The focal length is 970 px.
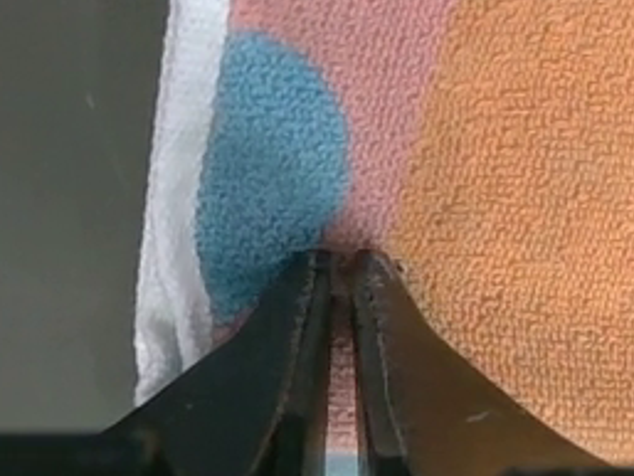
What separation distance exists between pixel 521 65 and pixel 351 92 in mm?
25

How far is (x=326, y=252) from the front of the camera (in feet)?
0.456

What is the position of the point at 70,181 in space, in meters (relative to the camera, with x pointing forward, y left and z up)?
(0.144, 0.037, 0.009)

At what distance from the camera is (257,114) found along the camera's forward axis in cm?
12.9

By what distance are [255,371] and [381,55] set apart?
0.053 meters

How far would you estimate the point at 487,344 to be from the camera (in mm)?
151

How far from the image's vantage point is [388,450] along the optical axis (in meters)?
0.078

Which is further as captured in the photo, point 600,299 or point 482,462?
point 600,299

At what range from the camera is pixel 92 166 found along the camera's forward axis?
14.4 centimetres

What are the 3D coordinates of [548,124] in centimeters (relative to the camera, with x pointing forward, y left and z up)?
(14.0, -3.4, 1.7)

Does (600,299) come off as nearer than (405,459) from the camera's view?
No

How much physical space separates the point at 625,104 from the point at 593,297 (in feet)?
0.102

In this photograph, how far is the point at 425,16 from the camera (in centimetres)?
13.0

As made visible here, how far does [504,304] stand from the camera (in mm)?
149

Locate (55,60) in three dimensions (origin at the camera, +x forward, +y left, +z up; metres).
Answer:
(0.138, 0.038, 0.026)

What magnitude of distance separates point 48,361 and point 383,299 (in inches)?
2.39

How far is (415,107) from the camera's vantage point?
0.442ft

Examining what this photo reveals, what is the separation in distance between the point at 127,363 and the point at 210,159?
4.3 centimetres

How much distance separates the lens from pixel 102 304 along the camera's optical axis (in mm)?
152
